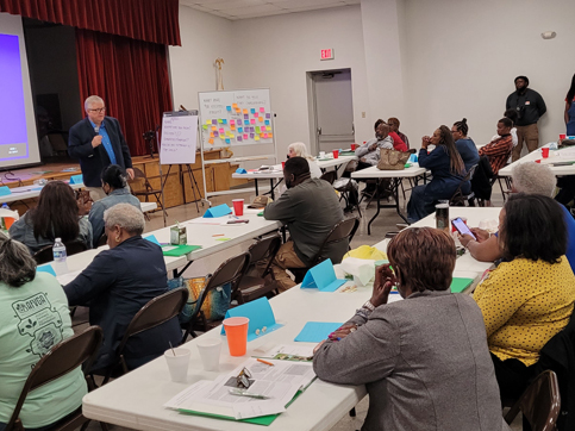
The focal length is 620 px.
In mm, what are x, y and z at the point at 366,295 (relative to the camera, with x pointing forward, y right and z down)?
(2681, 340, 347)

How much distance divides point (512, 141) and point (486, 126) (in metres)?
3.67

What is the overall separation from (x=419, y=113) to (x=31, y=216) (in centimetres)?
976

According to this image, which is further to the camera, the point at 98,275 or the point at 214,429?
the point at 98,275

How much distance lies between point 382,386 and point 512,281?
74 centimetres

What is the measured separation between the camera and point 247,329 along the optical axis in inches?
83.2

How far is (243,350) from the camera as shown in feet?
6.89

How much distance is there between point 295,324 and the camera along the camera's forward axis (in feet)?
7.81

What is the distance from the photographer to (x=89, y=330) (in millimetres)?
2288

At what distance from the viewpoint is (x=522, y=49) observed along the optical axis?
11377mm

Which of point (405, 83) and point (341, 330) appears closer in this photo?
point (341, 330)

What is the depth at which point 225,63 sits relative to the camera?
1305cm

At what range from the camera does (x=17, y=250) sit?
2.24 meters

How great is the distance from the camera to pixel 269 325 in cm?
236

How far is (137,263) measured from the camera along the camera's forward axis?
286cm

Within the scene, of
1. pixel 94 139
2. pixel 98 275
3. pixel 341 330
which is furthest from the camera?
pixel 94 139

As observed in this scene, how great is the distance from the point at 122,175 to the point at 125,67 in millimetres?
6094

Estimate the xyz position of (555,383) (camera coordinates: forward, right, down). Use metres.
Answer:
(1.71, 0.74, 0.47)

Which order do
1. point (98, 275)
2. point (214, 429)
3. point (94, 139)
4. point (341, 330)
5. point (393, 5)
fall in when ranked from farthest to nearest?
point (393, 5) > point (94, 139) > point (98, 275) > point (341, 330) > point (214, 429)

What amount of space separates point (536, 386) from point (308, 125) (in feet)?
37.9

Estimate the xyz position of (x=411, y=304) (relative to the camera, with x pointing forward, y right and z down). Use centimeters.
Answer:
(169, 34, 24)

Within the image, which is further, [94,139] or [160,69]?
[160,69]

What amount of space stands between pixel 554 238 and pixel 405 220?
221 inches
